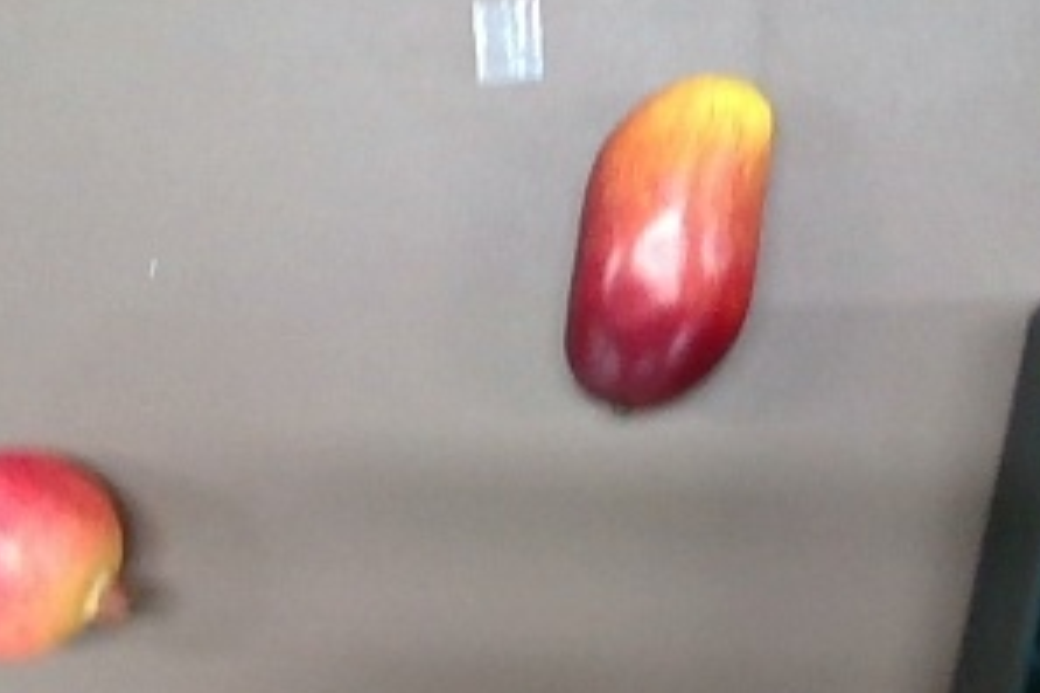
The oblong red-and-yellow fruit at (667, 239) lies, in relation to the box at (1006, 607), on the left side of it in the image.
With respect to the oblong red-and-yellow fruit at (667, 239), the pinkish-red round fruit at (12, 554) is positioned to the left in the frame.
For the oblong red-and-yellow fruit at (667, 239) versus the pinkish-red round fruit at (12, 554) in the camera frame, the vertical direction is up.
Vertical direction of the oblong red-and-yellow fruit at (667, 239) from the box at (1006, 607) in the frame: up
